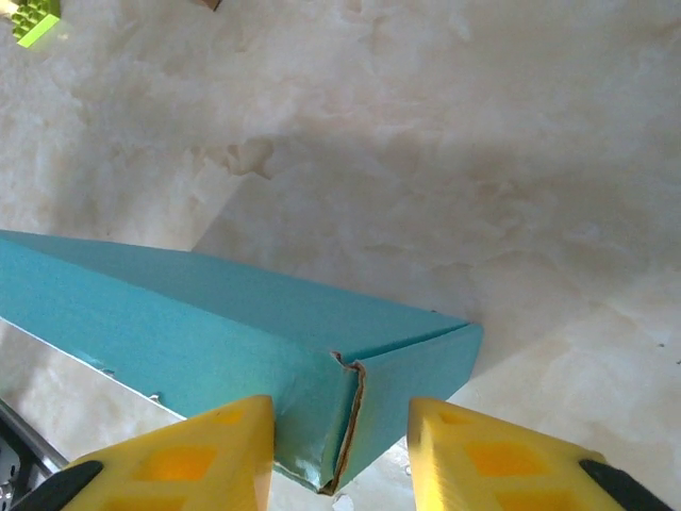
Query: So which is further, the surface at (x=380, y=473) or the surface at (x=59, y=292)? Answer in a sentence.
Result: My answer is the surface at (x=380, y=473).
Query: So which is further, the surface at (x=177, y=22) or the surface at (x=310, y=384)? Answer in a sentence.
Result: My answer is the surface at (x=177, y=22).
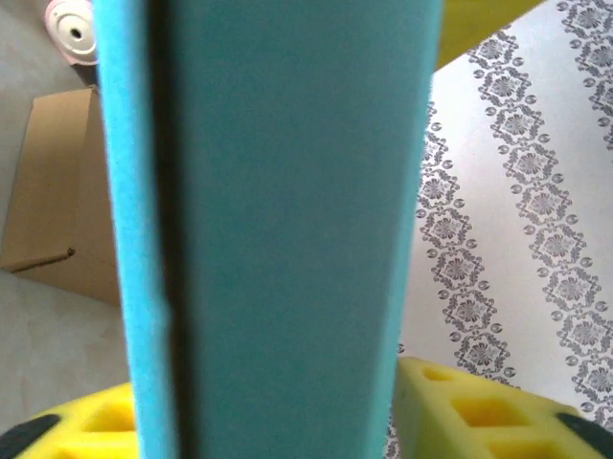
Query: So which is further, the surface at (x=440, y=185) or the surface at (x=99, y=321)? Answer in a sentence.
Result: My answer is the surface at (x=440, y=185).
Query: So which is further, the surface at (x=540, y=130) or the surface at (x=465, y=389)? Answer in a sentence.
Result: My answer is the surface at (x=540, y=130).
